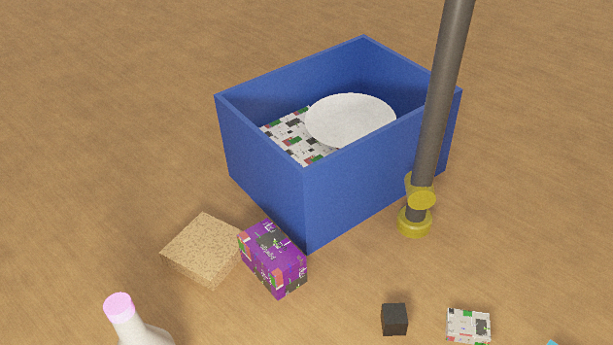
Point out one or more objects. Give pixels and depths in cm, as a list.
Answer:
- box (467, 327): 81.4 cm
- cube (393, 319): 81.4 cm

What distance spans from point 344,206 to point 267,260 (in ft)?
0.617

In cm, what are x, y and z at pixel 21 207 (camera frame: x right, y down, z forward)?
(-61.8, 7.7, 109.7)

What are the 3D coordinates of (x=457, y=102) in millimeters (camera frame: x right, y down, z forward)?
(307, -142, 1004)

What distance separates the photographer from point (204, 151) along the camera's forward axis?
3.999ft

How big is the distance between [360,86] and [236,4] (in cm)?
79.8

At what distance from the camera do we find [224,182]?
113.4 centimetres

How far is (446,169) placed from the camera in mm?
1140

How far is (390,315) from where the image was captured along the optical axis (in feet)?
2.689

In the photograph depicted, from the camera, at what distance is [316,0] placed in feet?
6.017

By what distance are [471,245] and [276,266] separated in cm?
40.0

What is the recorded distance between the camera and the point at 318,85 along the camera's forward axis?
1153mm

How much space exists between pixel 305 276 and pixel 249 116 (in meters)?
0.375

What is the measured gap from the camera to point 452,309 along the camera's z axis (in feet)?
2.755

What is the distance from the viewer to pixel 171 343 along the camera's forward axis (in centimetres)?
63.3
